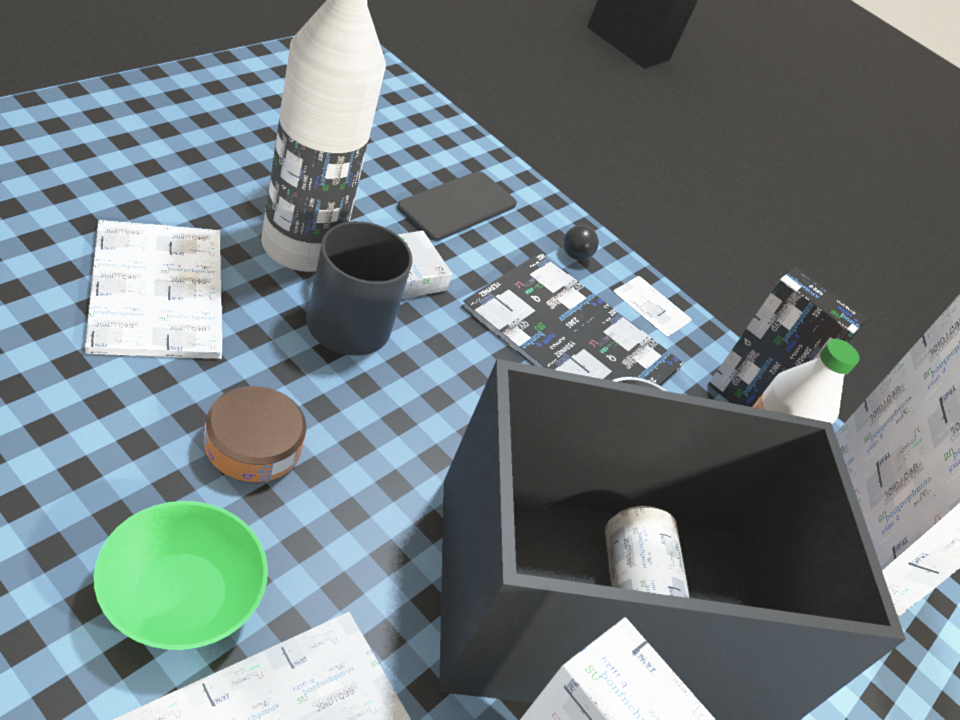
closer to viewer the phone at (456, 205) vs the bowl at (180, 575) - the bowl
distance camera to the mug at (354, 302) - 88.1 centimeters
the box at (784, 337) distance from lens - 96.3 centimeters
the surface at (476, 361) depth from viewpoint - 97.7 centimeters
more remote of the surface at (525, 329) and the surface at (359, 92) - the surface at (525, 329)
